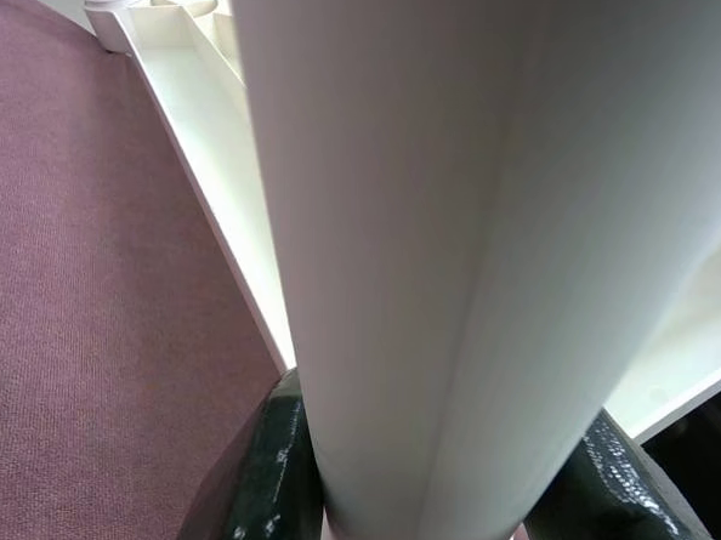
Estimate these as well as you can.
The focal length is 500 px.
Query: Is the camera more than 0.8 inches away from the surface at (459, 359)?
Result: Yes.
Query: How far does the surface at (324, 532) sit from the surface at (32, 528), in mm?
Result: 125
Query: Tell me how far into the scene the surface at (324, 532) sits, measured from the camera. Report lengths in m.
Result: 0.080
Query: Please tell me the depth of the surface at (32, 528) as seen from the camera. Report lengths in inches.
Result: 6.0
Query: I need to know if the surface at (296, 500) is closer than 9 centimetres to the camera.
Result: Yes.
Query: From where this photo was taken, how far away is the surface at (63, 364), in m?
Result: 0.196
